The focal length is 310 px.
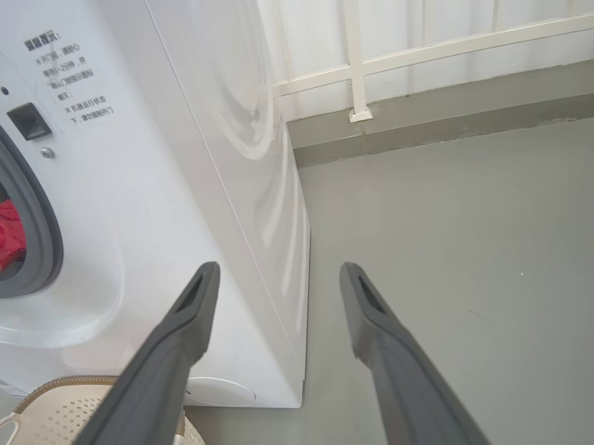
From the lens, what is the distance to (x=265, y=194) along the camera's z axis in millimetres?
391

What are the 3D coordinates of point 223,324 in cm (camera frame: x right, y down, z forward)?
(-7.1, 10.0, 28.9)

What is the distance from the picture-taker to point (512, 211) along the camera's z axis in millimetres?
685

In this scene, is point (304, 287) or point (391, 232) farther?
point (391, 232)

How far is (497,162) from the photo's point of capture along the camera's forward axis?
83.7 cm

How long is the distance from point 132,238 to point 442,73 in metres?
1.210

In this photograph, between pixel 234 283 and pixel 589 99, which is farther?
pixel 589 99

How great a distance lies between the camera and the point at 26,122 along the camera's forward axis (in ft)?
0.634

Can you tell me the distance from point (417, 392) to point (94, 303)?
0.359 metres

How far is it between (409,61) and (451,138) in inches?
11.10

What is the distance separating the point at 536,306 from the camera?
0.499 meters

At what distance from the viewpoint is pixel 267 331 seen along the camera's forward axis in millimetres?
320

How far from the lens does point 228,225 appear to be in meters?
0.259

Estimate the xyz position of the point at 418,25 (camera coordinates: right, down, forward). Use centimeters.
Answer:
(36.6, -59.5, 99.6)

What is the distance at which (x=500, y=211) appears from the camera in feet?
2.284

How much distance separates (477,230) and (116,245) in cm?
67.3

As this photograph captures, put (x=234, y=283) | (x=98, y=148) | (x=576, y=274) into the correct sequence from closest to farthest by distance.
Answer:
(x=98, y=148), (x=234, y=283), (x=576, y=274)

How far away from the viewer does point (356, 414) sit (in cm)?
41.9

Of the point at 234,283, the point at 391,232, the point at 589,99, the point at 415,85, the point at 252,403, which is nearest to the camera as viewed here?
the point at 234,283

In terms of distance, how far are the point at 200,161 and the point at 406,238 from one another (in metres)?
0.574

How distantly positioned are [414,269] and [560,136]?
2.005 feet

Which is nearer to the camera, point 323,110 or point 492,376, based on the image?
point 492,376

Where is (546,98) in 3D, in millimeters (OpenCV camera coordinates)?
(696, -345, 919)
